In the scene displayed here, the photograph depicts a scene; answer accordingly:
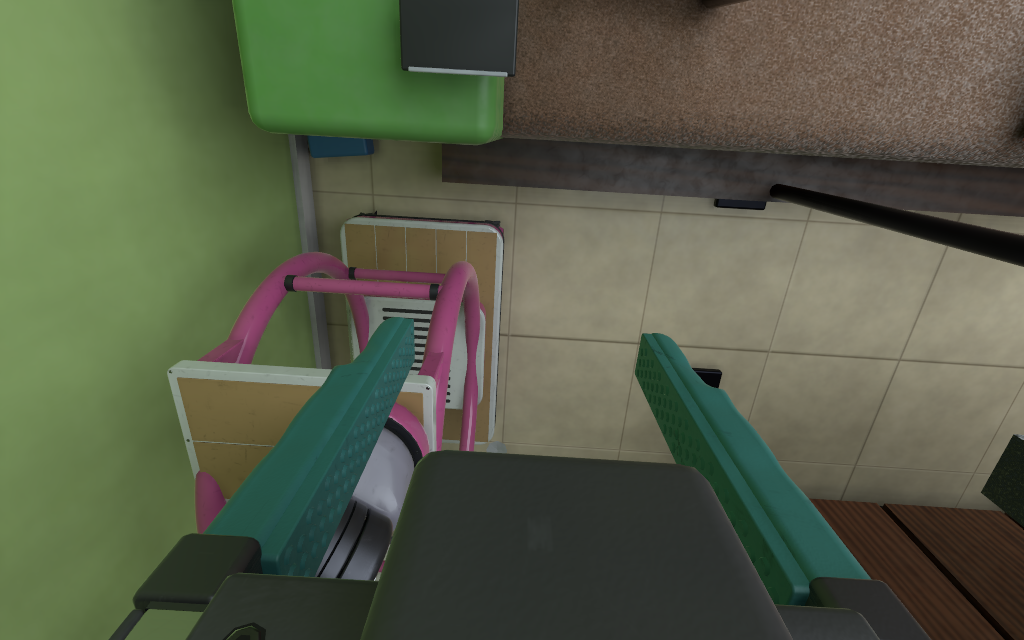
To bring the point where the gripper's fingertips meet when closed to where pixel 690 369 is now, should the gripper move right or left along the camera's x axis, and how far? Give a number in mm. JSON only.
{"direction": "right", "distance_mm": 49}

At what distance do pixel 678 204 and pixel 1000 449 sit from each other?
1.683 meters

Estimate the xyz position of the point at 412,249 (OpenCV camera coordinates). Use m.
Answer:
(-0.303, -0.214, 1.405)

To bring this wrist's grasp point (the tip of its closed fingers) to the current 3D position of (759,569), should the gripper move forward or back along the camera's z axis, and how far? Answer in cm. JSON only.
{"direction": "back", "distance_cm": 8.7}

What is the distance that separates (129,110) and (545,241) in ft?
3.607

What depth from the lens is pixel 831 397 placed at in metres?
1.768

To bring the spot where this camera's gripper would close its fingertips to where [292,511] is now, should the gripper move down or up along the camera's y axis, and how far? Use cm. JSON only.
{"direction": "down", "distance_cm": 2.4}

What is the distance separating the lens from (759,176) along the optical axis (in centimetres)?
126.6

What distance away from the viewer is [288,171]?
1.411 m

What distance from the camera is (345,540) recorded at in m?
0.480

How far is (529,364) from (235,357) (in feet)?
3.703

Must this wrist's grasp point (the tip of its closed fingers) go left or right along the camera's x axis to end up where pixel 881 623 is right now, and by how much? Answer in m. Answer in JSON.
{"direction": "right", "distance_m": 0.048}

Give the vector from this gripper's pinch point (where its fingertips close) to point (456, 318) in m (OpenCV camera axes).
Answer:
(-0.106, -0.012, 0.673)

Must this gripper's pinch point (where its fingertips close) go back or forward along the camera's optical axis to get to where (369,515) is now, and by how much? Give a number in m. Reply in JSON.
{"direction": "forward", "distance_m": 0.354}

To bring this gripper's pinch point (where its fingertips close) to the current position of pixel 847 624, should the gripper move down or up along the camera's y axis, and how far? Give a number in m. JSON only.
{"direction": "down", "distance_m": 0.028}

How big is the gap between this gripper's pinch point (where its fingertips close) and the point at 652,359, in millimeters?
44

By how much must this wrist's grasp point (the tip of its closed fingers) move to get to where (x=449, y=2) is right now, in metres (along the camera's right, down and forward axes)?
(-0.088, -0.429, 0.443)

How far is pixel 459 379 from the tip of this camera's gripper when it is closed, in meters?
1.337

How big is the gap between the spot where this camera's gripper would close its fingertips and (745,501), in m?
0.092

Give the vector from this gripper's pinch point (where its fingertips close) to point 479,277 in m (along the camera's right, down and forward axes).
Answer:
(-0.106, -0.141, 1.264)
